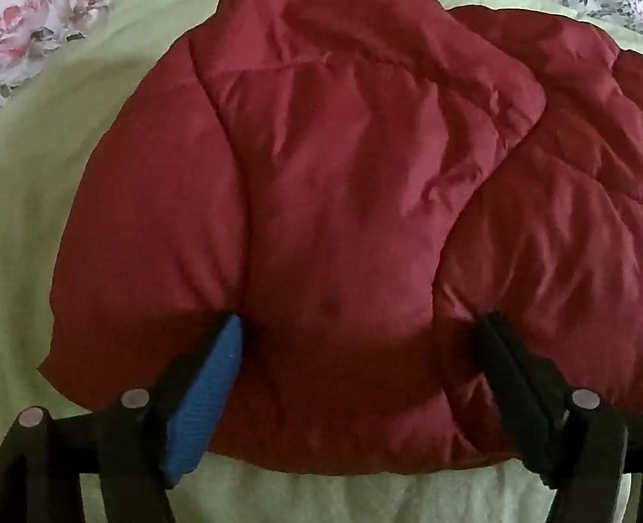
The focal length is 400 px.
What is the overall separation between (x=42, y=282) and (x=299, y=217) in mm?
179

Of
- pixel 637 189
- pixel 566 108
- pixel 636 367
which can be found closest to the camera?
pixel 636 367

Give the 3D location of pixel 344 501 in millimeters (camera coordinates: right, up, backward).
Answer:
(8, -108, -155)

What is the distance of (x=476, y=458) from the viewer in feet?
0.383

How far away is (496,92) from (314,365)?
0.470 ft

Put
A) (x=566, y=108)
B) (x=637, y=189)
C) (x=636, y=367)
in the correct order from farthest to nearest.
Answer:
1. (x=566, y=108)
2. (x=637, y=189)
3. (x=636, y=367)

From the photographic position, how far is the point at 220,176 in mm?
137

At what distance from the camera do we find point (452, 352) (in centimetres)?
11.1

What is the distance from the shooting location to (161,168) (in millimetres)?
137

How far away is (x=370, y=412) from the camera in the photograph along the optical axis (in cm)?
11.4

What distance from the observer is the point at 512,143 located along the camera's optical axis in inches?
5.81

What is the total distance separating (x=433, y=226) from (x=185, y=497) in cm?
15.5

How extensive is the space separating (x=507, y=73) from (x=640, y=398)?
0.537 ft

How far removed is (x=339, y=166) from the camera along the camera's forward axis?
0.440 feet

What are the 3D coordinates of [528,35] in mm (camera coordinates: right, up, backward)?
(136, 147, -204)

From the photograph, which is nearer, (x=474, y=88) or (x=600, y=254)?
(x=600, y=254)

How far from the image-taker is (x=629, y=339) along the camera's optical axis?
0.338 ft

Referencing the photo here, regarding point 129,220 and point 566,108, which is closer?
point 129,220

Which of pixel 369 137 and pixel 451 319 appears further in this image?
pixel 369 137

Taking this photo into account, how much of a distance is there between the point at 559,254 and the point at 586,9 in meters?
0.604

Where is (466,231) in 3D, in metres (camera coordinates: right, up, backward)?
(0.047, 0.009, -0.123)

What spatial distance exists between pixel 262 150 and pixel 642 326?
0.152 metres

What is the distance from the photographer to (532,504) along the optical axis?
0.150 m
